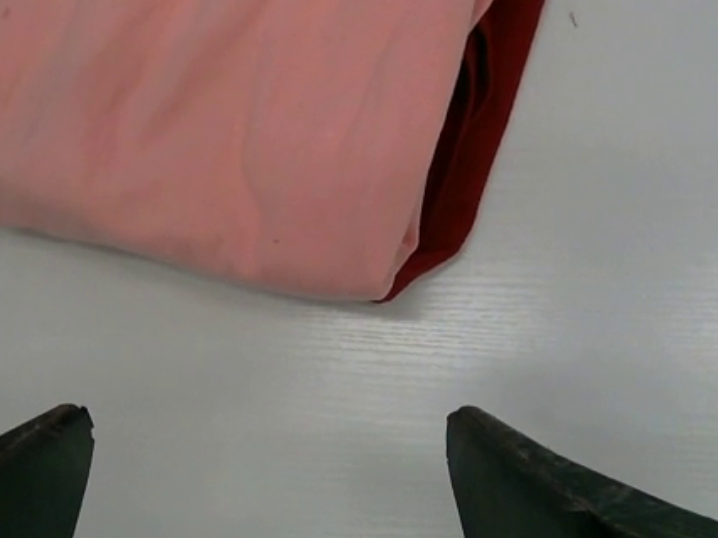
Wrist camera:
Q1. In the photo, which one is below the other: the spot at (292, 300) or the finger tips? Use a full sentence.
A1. The finger tips appear below the spot at (292, 300) in the photo.

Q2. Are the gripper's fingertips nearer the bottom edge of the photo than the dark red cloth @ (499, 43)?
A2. Yes.

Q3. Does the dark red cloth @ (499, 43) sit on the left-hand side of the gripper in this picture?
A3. no

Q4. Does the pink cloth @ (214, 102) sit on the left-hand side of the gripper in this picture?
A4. yes

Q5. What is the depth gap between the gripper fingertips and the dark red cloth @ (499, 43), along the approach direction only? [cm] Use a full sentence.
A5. The along-axis distance from the fingertips to the dark red cloth @ (499, 43) works out to 17.3 cm.

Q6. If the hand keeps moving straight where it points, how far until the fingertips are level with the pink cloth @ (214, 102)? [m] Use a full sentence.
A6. The approach-axis offset between the TCP and the pink cloth @ (214, 102) is 0.148 m.

